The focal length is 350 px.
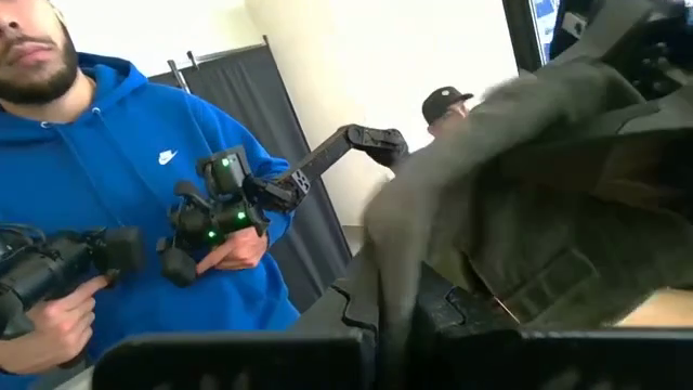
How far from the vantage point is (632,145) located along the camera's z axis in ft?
0.412

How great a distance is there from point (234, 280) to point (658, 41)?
28.81 inches

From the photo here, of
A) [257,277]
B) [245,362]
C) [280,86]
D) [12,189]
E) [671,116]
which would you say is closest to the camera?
[245,362]

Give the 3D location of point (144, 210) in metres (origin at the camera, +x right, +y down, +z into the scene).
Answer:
(-0.386, 0.029, 0.643)

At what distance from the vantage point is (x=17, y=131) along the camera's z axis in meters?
0.589

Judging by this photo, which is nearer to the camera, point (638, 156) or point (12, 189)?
point (638, 156)

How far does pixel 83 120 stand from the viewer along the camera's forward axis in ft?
2.079

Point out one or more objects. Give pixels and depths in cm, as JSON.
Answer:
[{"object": "hat", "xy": [445, 103], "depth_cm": 139.8}, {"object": "blue hoodie", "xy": [129, 195], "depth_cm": 63.5}]

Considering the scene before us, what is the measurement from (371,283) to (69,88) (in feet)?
2.542

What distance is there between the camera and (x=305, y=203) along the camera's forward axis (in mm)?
2252

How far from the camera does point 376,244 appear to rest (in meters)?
0.091

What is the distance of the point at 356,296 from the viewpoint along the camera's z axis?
6.9 cm

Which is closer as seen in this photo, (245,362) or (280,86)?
(245,362)

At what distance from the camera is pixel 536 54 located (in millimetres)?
573

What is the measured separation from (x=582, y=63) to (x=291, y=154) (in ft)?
6.902

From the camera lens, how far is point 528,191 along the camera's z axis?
0.491ft

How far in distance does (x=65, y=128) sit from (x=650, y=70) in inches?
31.55

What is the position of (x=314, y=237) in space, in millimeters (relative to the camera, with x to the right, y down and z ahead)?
(-251, 284, 2310)
